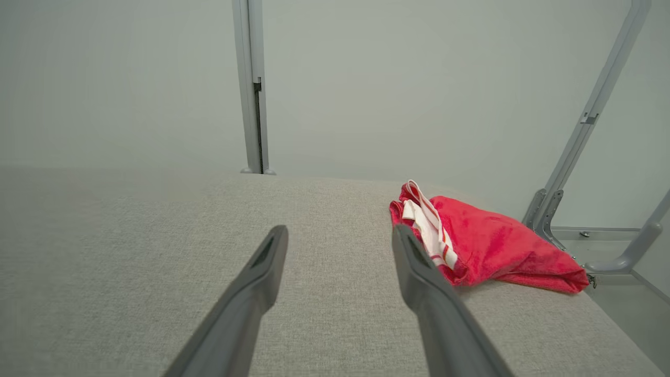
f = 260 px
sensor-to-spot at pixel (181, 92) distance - 0.715 m.
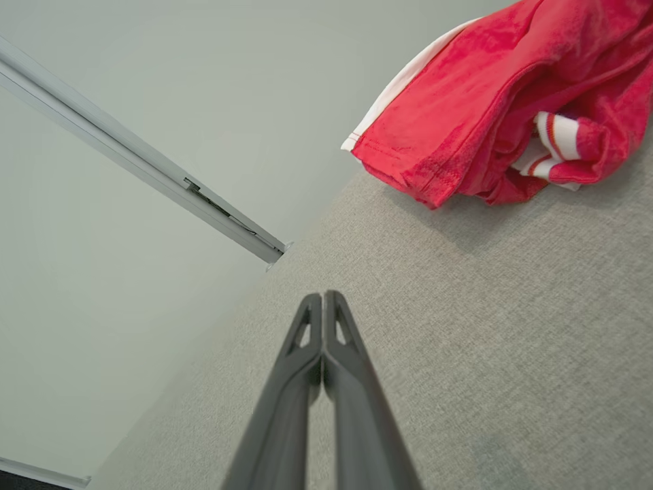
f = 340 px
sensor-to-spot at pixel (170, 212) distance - 0.744 m.
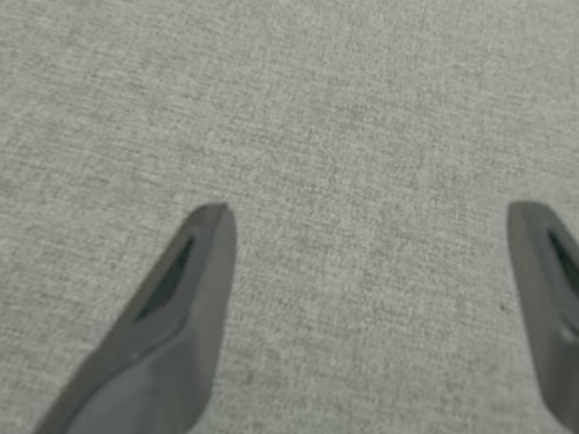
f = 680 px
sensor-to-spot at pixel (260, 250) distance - 0.155 m.
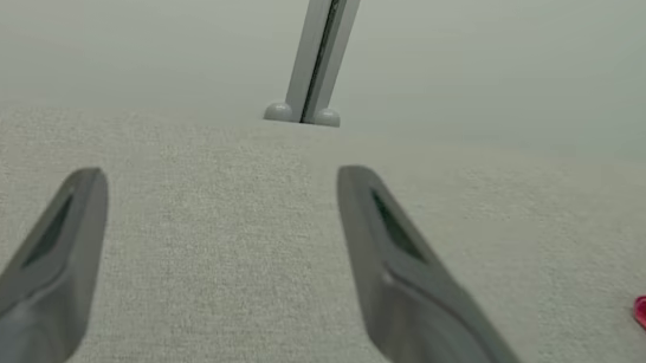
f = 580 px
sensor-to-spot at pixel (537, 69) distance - 0.917 m.
